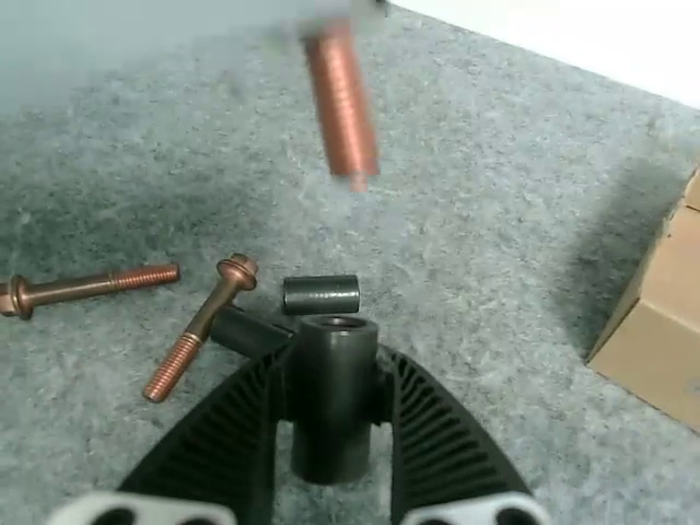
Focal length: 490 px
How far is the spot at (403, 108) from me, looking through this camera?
35.2 cm
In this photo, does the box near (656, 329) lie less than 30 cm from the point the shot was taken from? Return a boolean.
True
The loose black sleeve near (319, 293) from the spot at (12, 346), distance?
13.2 cm
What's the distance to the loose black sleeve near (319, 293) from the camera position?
22.6 cm
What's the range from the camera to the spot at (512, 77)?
39.3 cm
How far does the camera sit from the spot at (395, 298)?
24.0 cm
